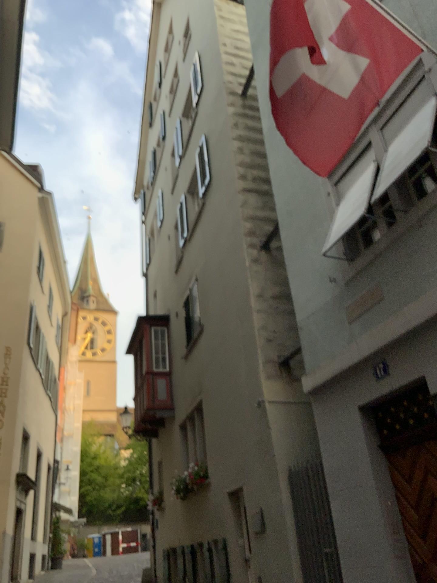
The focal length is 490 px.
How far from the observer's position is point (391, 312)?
450 centimetres

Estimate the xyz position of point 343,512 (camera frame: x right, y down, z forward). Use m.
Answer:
(1.22, 2.18, 4.83)

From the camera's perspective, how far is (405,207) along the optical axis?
4645 mm

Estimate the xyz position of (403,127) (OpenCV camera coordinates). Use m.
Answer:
(1.72, -1.53, 4.62)

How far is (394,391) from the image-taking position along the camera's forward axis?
14.6 ft

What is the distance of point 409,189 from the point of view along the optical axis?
15.4ft

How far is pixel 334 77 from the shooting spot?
332 centimetres

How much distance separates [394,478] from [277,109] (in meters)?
3.42

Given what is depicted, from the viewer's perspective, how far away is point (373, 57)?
11.0 ft

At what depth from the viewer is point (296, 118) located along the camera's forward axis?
10.6 ft

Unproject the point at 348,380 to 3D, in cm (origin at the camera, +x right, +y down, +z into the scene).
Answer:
(130, 91, 497)

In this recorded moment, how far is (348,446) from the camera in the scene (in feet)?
15.9

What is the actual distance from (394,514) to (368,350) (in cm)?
146

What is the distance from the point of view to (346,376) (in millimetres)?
4992
